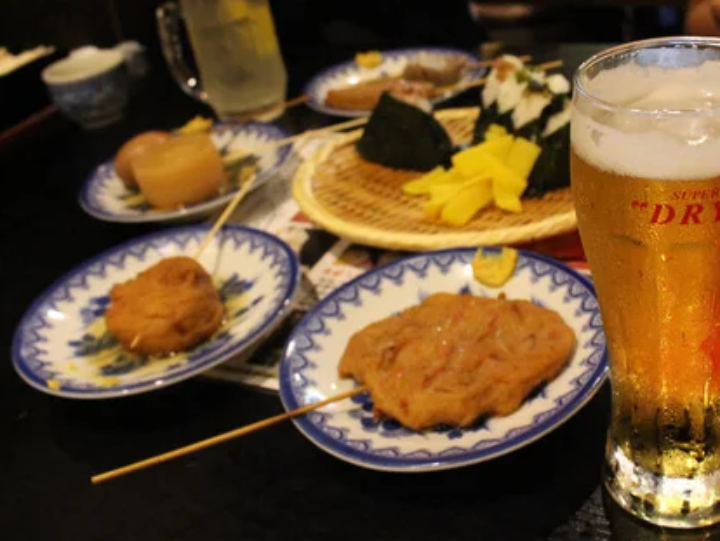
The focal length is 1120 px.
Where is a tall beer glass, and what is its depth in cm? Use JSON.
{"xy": [680, 258], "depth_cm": 36.1}
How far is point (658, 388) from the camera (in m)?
0.394
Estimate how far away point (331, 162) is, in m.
0.687
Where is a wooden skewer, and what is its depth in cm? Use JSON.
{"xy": [220, 437], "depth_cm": 43.6}
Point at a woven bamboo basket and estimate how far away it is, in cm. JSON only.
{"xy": [404, 216], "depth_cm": 62.0}
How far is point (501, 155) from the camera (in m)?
0.631
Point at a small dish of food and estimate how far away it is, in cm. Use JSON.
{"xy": [446, 357], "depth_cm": 45.5}
